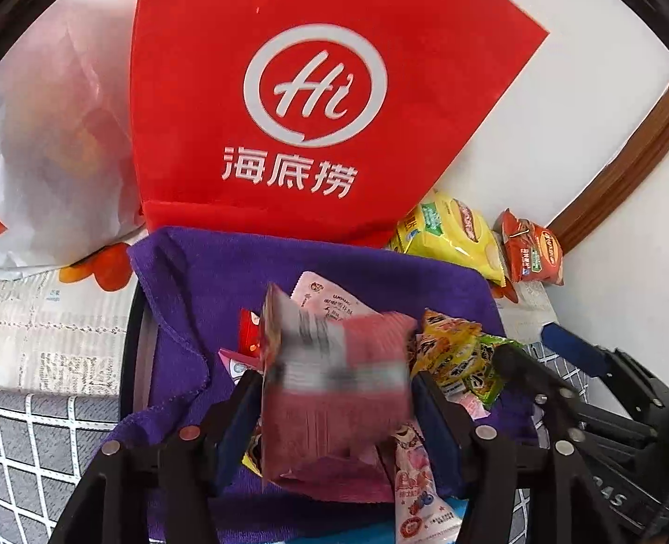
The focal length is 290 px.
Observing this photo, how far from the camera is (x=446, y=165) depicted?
0.20 m

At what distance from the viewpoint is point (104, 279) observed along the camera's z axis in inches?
7.27

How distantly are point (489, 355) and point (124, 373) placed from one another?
27.2 centimetres

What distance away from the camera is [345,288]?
25.1 centimetres

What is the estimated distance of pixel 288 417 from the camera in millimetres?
87

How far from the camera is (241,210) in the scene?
0.21m

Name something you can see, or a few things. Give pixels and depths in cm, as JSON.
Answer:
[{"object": "pink packet", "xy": [338, 389], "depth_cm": 9.1}]

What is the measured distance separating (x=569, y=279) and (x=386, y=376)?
62.5cm

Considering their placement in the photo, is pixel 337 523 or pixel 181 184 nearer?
pixel 337 523

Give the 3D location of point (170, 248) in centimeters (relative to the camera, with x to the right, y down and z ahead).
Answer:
(-12.0, -2.0, 18.7)

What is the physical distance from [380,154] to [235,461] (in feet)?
0.63

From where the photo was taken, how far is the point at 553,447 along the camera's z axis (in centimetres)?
5.5

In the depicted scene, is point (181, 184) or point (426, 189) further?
point (426, 189)

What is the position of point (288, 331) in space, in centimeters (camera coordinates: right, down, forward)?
(-1.6, 2.0, 9.6)

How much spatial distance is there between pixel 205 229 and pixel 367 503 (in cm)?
21.7

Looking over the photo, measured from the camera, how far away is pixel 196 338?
18.3 centimetres

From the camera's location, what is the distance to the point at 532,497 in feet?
0.16

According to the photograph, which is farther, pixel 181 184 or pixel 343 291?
pixel 343 291
